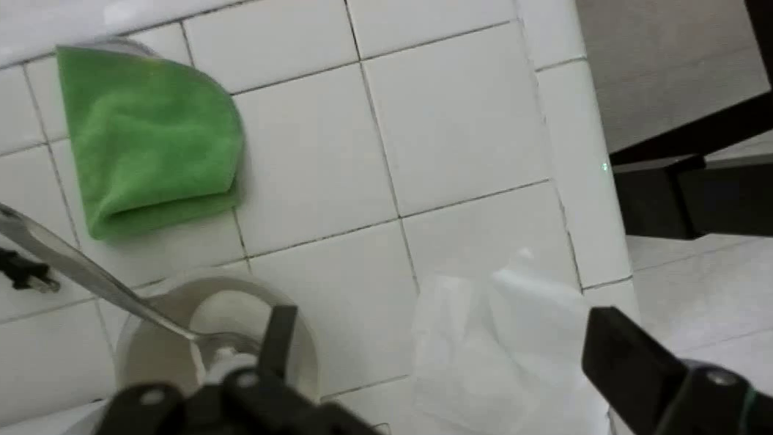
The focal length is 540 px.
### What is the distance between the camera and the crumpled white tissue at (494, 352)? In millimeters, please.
about 343 mm

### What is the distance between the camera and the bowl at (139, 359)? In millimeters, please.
about 338 mm

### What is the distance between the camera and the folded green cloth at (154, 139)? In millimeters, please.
about 350 mm

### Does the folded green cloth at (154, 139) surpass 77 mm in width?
yes

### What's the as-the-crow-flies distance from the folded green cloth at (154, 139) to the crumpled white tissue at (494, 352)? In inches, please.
about 10.2 in

